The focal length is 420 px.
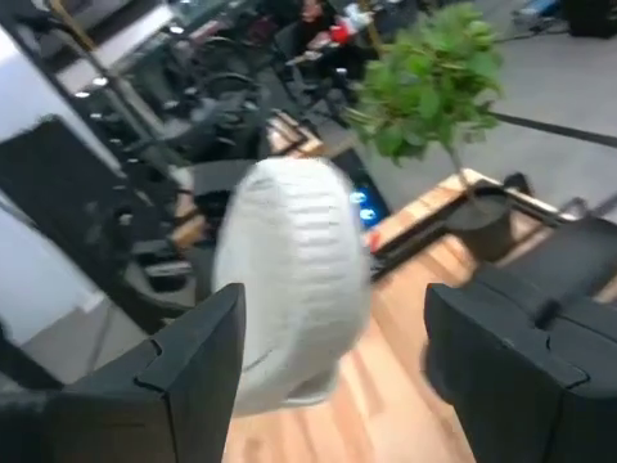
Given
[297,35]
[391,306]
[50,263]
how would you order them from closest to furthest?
1. [391,306]
2. [50,263]
3. [297,35]

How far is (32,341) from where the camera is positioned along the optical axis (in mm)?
4413

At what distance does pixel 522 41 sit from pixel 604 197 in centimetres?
266.0

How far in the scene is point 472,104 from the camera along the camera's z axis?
567 mm

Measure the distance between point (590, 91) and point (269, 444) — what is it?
3.112 m

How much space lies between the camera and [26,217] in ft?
2.241

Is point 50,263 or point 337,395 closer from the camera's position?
point 337,395

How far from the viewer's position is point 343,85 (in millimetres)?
4878

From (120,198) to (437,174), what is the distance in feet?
6.596

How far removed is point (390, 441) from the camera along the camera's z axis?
1.955ft

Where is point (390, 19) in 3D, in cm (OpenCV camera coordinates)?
(91.4, -237.0, 465.0)

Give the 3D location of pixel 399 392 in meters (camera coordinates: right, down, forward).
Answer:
(0.141, 0.252, 0.653)

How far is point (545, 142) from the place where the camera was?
263.7 centimetres

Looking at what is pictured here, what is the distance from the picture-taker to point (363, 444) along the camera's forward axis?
24.28 inches

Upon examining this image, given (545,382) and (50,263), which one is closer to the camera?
(545,382)

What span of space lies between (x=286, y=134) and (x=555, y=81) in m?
2.282

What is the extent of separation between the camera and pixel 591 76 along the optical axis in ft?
9.533
